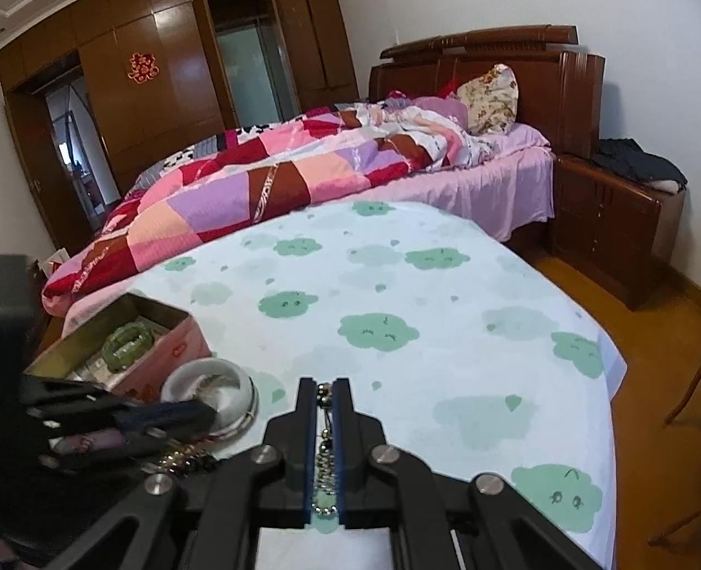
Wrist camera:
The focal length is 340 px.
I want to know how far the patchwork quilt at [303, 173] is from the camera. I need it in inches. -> The depth is 39.7 in.
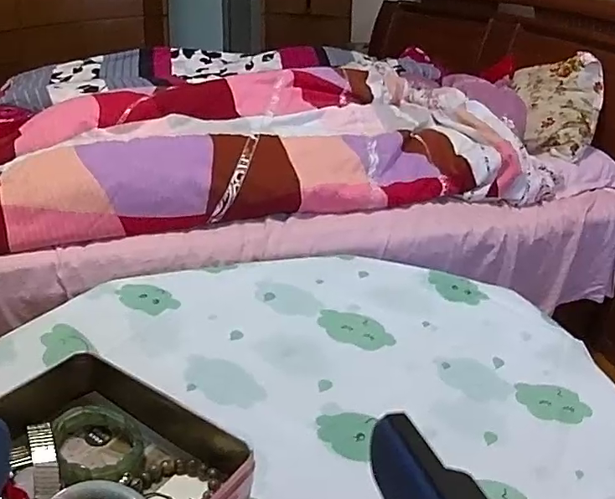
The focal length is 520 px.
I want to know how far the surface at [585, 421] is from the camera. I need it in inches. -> The depth is 13.9 in.
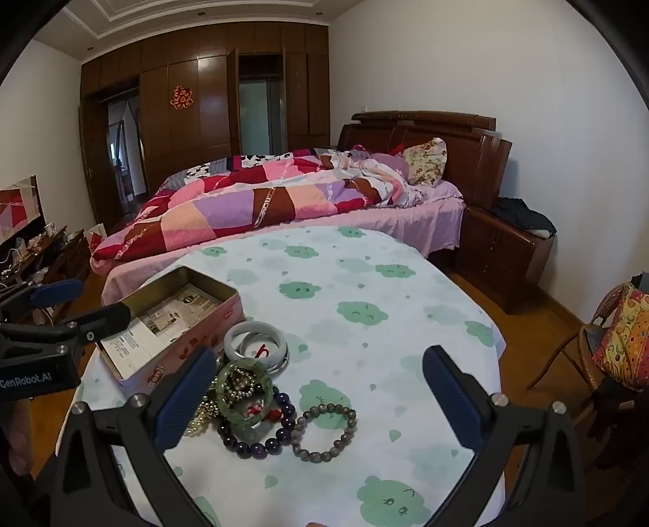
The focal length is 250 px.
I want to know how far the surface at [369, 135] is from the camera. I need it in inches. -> The depth is 86.0 in.
